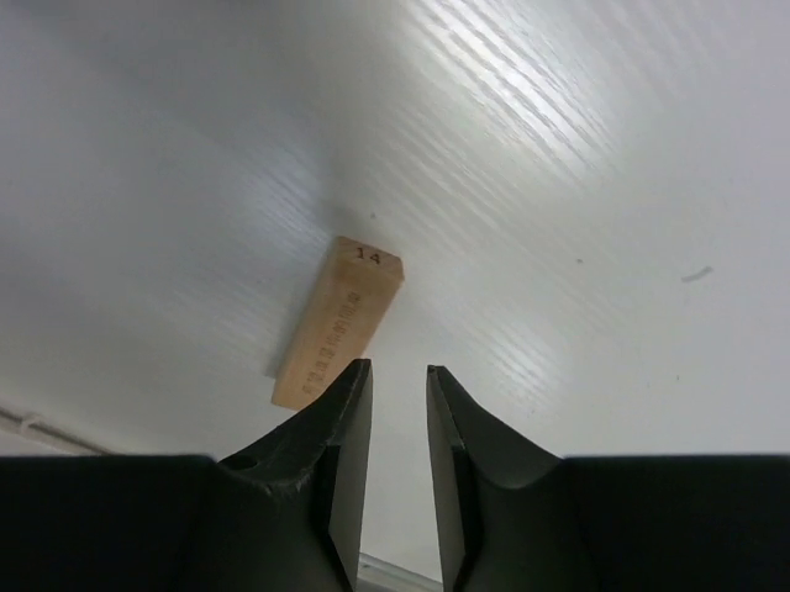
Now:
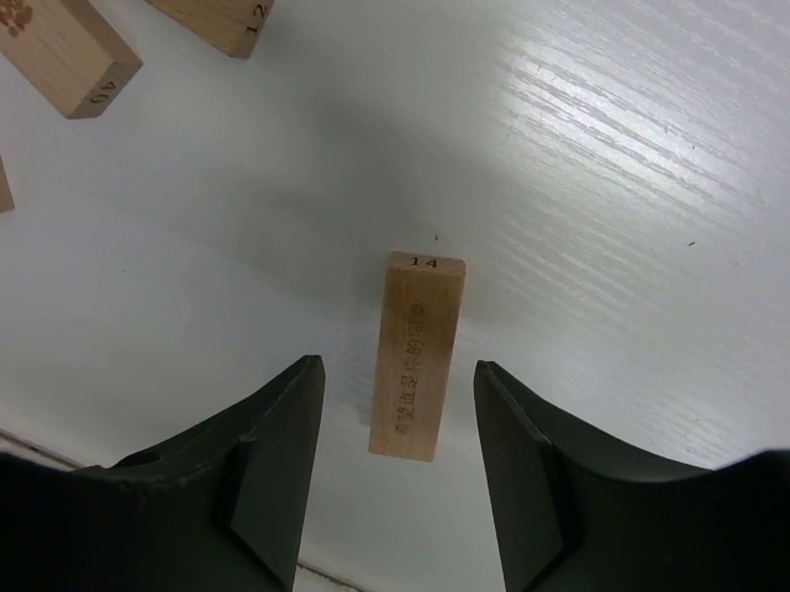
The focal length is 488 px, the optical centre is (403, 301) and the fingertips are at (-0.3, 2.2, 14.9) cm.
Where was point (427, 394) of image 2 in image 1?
[341, 365]
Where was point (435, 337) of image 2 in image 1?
[361, 323]
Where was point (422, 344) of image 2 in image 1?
[348, 326]
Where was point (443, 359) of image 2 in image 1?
[363, 342]
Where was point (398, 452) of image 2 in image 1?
[300, 406]
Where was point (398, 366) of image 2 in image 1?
[320, 339]
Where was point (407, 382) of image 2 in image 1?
[325, 354]
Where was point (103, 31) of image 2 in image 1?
out of view
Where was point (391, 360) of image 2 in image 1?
[316, 332]
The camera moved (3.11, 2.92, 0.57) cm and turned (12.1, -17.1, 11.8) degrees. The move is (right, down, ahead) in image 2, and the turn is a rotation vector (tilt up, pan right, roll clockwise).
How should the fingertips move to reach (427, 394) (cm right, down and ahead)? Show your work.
Same point in image 1: (341, 365)
Lens distortion: small
Without the rotation = (341, 365) rotated by (-12.1, 17.1, -11.8) degrees = (515, 473)
Parallax in x = 515 - 427 = 88 px
Pixels from centre = 515 - 403 = 112 px
Depth = (focal length · move right - pixels from centre · move ahead) / parallax = (488 · 3.11 - 112 · 0.57) / 88 = (1517.68 - 63.84) / 88 = 1453.84 / 88 = 16.5 cm
Right of the camera = (x - centre x) · depth / focal length = (427 - 403) · 16.5 / 488 = 0.8 cm
Down from the camera = (y - centre y) · depth / focal length = (394 - 301) · 16.5 / 488 = 3.1 cm
From the fingertips = (right, down, depth) - fingertips = (0.8, 3.1, 16.5) - (-0.3, 2.2, 14.9) = (1.1, 0.9, 1.6) cm
If I closed now, would that point be between the fingertips? no
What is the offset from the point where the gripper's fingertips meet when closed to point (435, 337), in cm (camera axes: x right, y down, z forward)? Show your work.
Same point in image 1: (361, 323)
Lens distortion: small
Without the rotation = (361, 323) rotated by (-12.1, 17.1, -11.8) degrees = (526, 424)
Parallax in x = 526 - 435 = 91 px
Pixels from centre = 526 - 403 = 123 px
Depth = (focal length · move right - pixels from centre · move ahead) / parallax = (488 · 3.11 - 123 · 0.57) / 91 = (1517.68 - 70.11) / 91 = 1447.57 / 91 = 15.9 cm
Right of the camera = (x - centre x) · depth / focal length = (435 - 403) · 15.9 / 488 = 1.0 cm
Down from the camera = (y - centre y) · depth / focal length = (337 - 301) · 15.9 / 488 = 1.2 cm
From the fingertips = (right, down, depth) - fingertips = (1.0, 1.2, 15.9) - (-0.3, 2.2, 14.9) = (1.3, -1.0, 1.0) cm
If I closed now, would that point be between the fingertips? maybe
